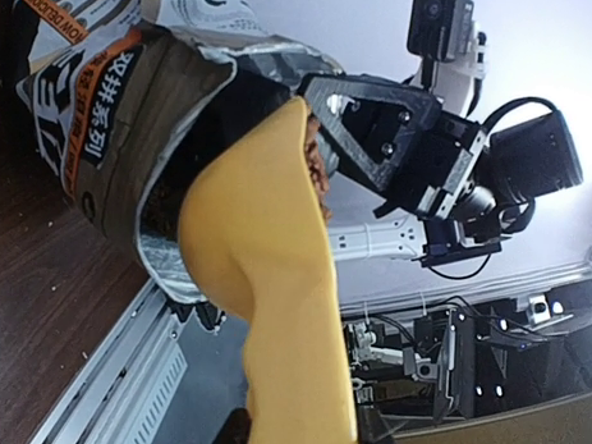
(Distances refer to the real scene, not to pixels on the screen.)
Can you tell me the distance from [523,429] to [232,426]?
3082 mm

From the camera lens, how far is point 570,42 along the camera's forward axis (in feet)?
2.00

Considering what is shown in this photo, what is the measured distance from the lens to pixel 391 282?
813mm

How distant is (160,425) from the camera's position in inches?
16.89

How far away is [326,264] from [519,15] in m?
0.72

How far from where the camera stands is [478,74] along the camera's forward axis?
24.7 centimetres

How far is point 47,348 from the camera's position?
30.0cm

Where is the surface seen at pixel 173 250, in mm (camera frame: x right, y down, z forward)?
(-55, 13, 188)

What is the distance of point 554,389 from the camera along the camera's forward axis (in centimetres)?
351.2

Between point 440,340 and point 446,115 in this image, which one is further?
point 440,340

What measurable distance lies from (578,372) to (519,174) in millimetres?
4136

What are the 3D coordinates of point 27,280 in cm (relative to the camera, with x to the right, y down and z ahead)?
(-21.1, 4.8, 29.3)

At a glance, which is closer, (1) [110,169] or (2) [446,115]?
(1) [110,169]

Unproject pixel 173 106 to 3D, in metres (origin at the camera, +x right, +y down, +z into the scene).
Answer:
(-0.047, -0.043, 0.155)

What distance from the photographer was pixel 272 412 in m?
0.08

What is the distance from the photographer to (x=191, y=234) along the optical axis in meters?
0.13

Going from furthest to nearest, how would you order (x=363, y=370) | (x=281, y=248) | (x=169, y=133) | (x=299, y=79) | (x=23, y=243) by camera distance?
(x=363, y=370)
(x=23, y=243)
(x=299, y=79)
(x=169, y=133)
(x=281, y=248)

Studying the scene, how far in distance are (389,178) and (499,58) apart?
1.821 ft

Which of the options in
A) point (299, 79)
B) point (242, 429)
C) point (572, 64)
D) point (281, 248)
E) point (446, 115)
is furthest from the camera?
point (572, 64)

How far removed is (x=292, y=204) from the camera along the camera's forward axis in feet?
0.38

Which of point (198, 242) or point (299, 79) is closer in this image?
point (198, 242)

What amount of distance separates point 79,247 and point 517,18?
72.9 centimetres

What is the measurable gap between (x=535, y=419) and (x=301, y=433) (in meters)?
3.12
